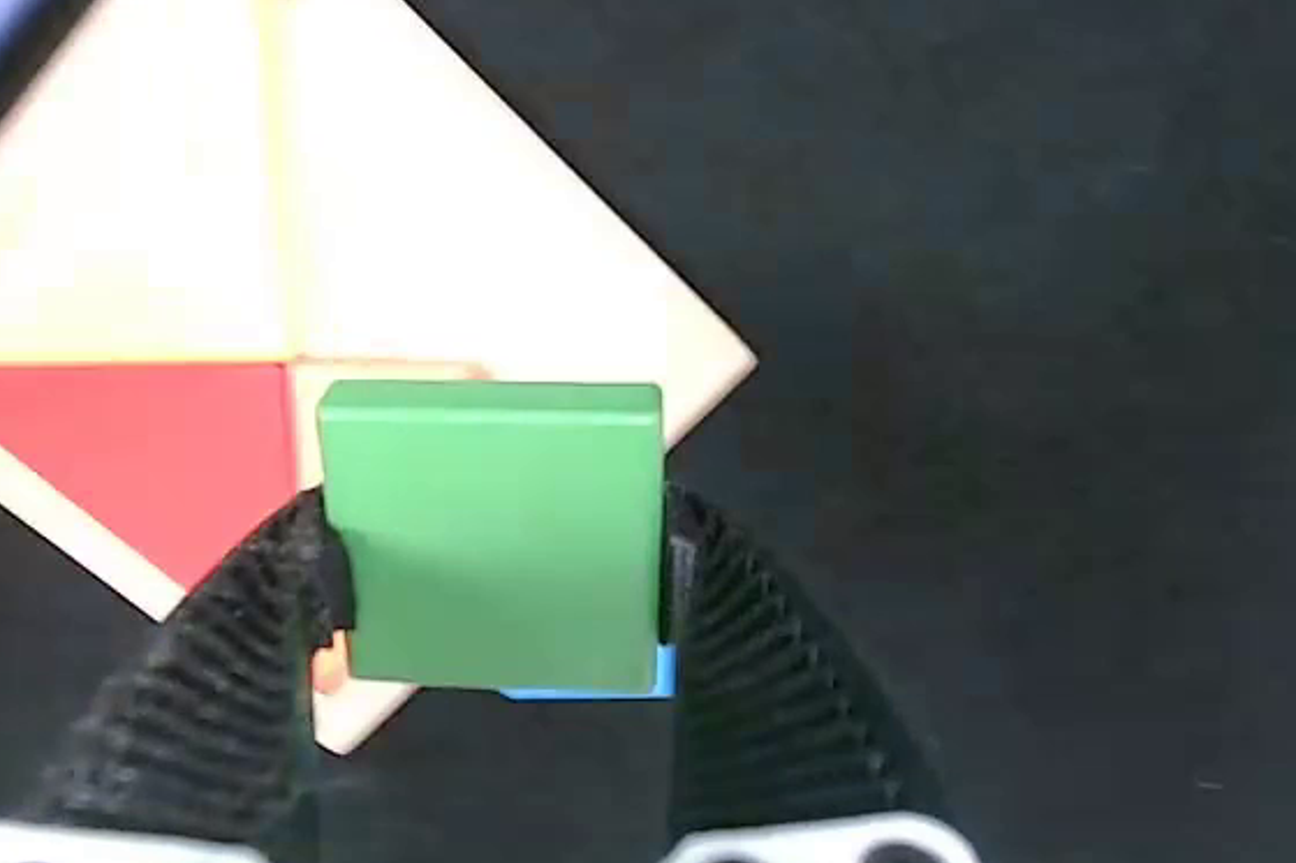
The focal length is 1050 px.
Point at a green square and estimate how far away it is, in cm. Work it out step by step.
Position in the image: (496, 507)
Edges: (341, 533), (661, 538)
Size in pixels = sqrt((661 - 341)^2 + (538 - 533)^2) = 320 px
True size ≈ 3.6 cm
Distance from the camera = focal length * true size / size in pixels = 1050 * 3.6 / 320 = 11.8 cm
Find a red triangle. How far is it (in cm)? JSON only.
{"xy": [172, 450], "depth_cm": 20.5}
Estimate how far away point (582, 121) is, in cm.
19.1
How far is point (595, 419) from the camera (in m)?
0.112
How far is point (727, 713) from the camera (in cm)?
9.4
